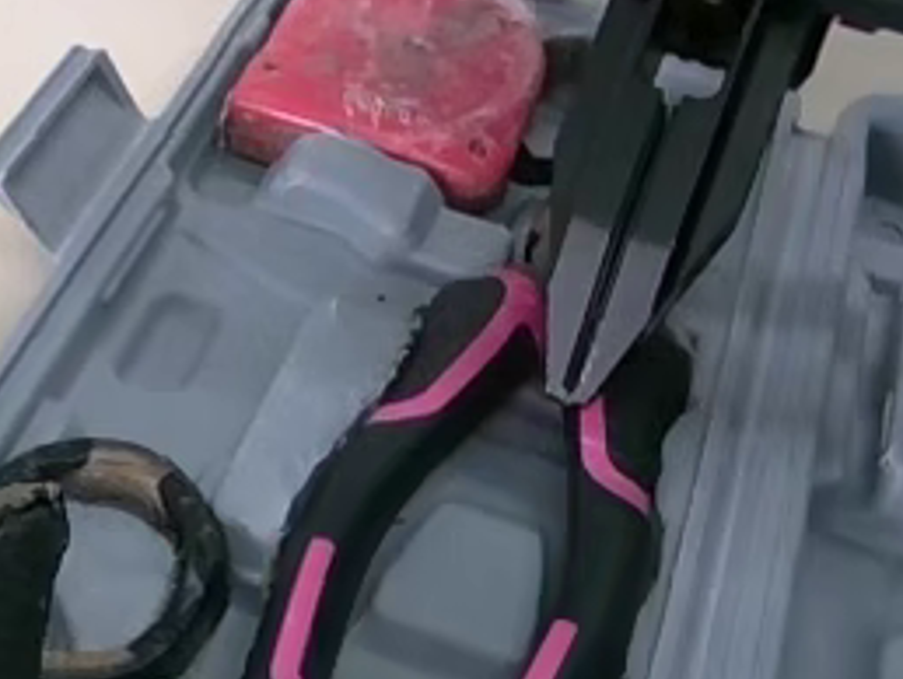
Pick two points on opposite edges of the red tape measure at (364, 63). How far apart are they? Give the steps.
True size ≈ 5.9 cm
Opposite edges: (264, 42), (538, 102)
Size in pixels = √((538 − 264)² + (102 − 42)²) = 280 px
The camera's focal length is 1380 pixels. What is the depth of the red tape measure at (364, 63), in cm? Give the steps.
Depth = focal length × true size / size in pixels = 1380 × 5.9 / 280 = 29.1 cm
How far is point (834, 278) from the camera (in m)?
0.266
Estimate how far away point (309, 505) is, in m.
0.222
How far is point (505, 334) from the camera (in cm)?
24.1
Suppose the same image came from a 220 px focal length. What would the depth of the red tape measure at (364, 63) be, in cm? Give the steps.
Depth = focal length × true size / size in pixels = 220 × 5.9 / 280 = 4.6 cm
